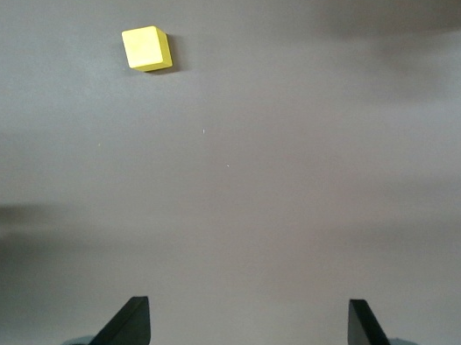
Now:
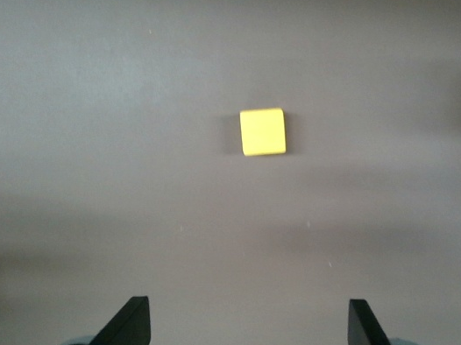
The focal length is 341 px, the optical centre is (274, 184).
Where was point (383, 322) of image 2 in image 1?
[282, 213]
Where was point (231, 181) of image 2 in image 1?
[134, 99]
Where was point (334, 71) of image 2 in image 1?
out of view
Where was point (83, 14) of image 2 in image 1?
out of view
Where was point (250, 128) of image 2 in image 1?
[131, 44]
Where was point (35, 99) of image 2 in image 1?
out of view
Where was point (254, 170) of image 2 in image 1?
[151, 87]
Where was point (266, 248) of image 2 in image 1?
[172, 154]
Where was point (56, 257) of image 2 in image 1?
[2, 178]
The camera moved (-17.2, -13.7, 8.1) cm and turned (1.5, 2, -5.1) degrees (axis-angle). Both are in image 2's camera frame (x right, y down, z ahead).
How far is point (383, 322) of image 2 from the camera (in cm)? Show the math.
Match in image 1: (282, 213)
Lens distortion: small
With the camera's turn undone = (282, 213) rotated by (-1.5, -2, 5.1) degrees = (267, 222)
Disparity in x = 267 − 383 = -116 px
Pixels from centre = 267 − 274 = -7 px
Depth = (focal length × move right − pixels from centre × move ahead) / disparity = (341 × (-17.2) − (-7) × 8.1) / (-116) = (-5865.2 − (-56.7)) / (-116) = -5808.5 / (-116) = 50.1 cm
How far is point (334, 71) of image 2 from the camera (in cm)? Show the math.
Match in image 1: out of view, so can't triangulate
Estimated depth ≈ 42.3 cm
